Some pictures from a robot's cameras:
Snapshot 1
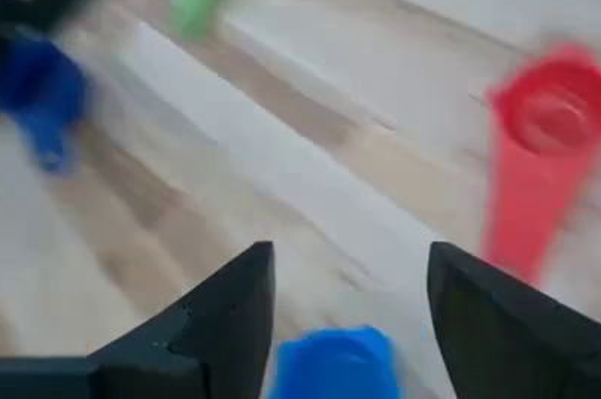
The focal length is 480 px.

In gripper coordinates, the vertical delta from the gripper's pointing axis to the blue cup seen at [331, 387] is 0.146 m down.
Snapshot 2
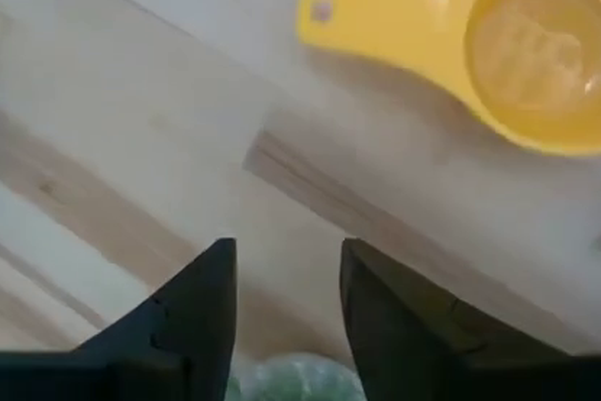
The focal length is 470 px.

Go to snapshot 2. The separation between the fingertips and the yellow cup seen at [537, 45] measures 0.167 m.
